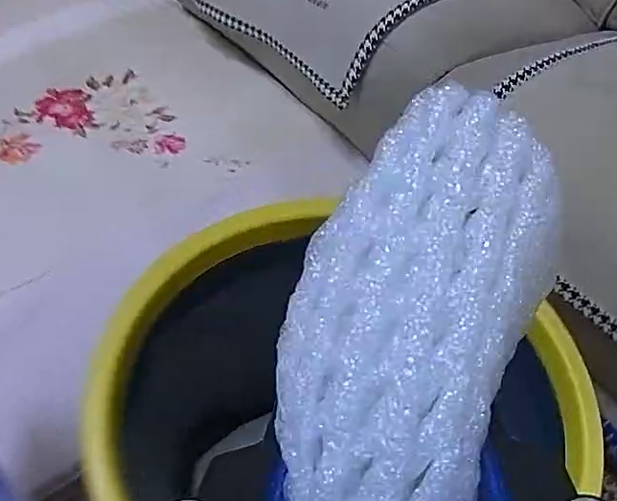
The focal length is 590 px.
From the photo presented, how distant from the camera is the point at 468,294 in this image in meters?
0.10

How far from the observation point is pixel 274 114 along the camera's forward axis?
3.497ft

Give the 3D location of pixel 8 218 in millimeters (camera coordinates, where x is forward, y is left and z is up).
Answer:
(870, 490, 52)

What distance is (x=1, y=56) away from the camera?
113.2cm

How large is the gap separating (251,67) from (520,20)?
53.2 centimetres

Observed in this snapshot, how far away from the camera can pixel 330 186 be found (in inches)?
38.11

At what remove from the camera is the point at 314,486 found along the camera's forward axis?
0.09 m

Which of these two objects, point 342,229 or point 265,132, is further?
point 265,132

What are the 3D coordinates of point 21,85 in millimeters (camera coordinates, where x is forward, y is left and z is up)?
(1072, 593, 333)

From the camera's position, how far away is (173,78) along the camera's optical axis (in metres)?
1.11

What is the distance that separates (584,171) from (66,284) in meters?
0.73

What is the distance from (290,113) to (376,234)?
3.262ft

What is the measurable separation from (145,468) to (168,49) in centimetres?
107.9

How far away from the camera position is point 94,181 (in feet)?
3.07

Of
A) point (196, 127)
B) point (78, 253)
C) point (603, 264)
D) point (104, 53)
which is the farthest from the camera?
point (104, 53)

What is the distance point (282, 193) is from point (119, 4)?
722mm

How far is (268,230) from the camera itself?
30.0cm

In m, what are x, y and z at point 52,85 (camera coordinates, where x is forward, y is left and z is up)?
(1.078, 0.522, 0.329)

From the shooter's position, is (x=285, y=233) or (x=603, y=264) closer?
(x=285, y=233)

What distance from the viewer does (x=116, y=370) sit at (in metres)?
0.24

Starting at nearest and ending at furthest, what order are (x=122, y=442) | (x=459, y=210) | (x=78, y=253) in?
(x=459, y=210) → (x=122, y=442) → (x=78, y=253)

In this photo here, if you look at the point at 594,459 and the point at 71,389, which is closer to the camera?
the point at 594,459

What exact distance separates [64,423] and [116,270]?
242 millimetres
